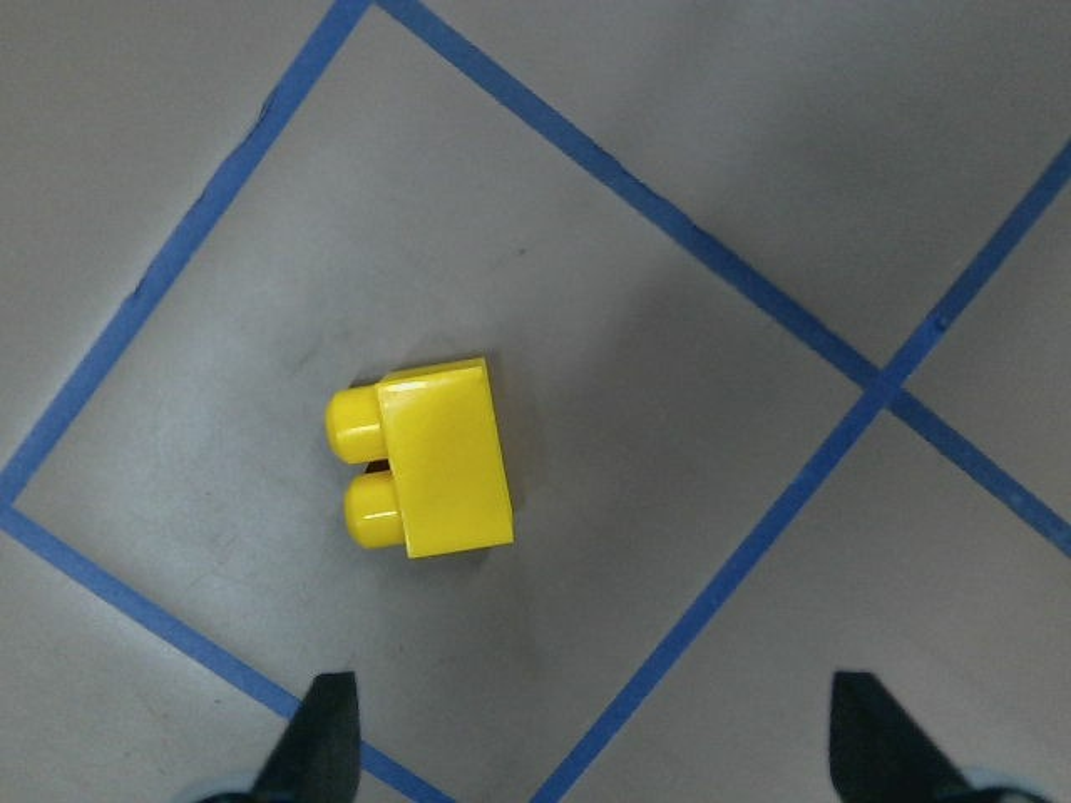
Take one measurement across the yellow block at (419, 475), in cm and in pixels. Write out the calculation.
True span ≈ 6.3 cm
Edges: (401, 371), (434, 554)
Span in the image = sqrt((434 - 401)^2 + (554 - 371)^2) = 186 px
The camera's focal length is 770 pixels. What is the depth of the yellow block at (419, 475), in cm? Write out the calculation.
Distance = focal length * true span / span in the image = 770 * 6.3 / 186 = 26.1 cm
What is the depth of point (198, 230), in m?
0.269
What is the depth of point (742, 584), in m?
0.302
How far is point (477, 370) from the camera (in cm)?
25.3
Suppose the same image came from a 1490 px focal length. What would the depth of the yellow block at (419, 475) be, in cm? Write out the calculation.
Distance = focal length * true span / span in the image = 1490 * 6.3 / 186 = 50.5 cm
